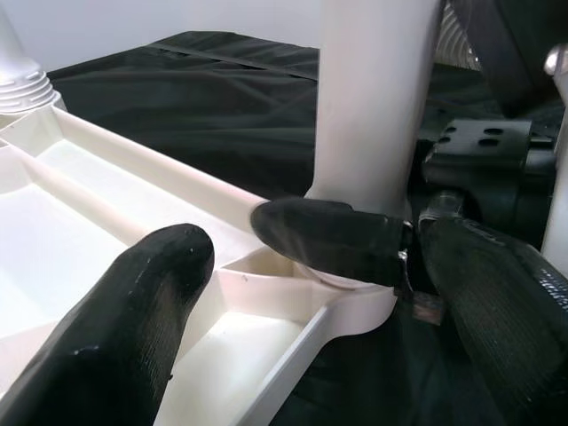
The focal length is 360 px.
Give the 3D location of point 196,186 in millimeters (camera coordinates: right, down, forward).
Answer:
(-51, -14, 203)

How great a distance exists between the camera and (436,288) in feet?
0.321

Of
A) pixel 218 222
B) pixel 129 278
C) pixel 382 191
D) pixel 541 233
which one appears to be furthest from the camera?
pixel 218 222

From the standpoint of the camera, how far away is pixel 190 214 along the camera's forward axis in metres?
0.207

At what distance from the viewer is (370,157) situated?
4.66 inches

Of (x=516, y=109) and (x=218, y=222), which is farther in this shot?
(x=218, y=222)

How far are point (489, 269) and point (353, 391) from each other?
0.294ft

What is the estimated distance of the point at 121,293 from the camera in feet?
0.206

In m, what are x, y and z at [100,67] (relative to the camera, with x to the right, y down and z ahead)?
(-0.250, -0.195, 0.476)

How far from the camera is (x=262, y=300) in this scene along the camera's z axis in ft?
0.493

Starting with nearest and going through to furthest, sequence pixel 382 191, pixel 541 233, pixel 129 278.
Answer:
pixel 129 278 < pixel 541 233 < pixel 382 191

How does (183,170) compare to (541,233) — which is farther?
(183,170)

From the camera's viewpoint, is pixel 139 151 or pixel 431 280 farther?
pixel 139 151

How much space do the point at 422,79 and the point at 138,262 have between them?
9.4cm

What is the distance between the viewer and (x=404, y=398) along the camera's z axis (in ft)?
0.445

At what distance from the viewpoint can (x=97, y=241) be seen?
196 millimetres

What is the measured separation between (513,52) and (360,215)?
0.055 metres

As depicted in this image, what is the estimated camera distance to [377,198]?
12.6 centimetres

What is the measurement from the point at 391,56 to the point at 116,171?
8.20 inches

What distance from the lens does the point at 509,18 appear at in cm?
7.9

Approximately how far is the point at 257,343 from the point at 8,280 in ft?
0.429

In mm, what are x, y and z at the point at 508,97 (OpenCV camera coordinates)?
(57, -29, 90)

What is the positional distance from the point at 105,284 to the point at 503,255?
7.7 cm
